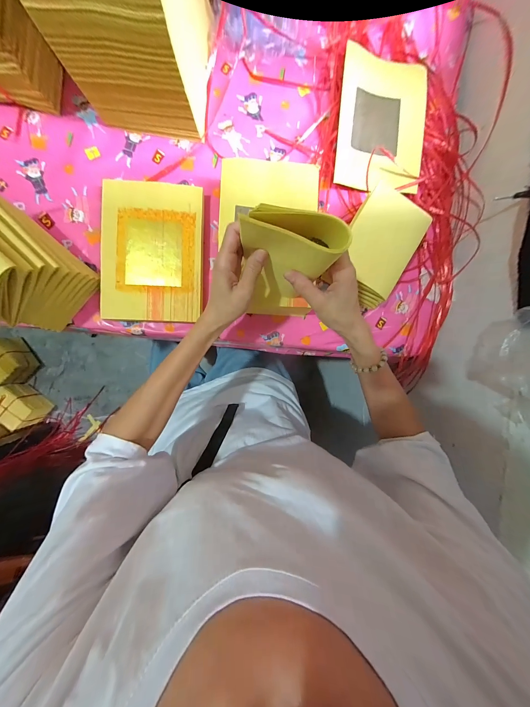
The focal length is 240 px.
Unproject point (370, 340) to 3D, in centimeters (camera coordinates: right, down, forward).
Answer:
(14.5, -1.7, 32.9)

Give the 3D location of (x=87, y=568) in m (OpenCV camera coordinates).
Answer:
(-0.149, 0.180, 0.201)

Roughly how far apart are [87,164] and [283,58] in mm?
396

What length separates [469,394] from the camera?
0.395 m

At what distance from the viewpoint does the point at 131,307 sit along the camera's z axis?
39.6 centimetres

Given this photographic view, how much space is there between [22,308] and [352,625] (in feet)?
1.664

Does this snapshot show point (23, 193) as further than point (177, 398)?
Yes

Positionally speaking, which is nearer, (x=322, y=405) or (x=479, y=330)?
(x=479, y=330)

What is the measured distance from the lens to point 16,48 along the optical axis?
1.080 ft

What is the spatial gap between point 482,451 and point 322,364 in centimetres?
71.9

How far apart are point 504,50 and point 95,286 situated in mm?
789

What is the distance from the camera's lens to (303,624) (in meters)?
0.144

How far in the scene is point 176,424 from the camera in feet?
1.807

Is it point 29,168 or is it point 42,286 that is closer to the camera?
point 42,286

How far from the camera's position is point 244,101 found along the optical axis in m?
0.431

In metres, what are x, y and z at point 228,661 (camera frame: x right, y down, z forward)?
(-0.020, 0.171, 0.133)

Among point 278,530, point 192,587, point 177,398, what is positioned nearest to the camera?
point 192,587

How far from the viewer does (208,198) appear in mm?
429

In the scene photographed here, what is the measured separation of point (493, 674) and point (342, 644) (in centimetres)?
9.6

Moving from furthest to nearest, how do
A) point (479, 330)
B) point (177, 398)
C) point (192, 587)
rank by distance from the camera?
point (479, 330), point (177, 398), point (192, 587)

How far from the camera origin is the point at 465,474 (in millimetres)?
387

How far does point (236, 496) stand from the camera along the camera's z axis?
0.249 meters

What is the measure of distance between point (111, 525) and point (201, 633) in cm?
14.8
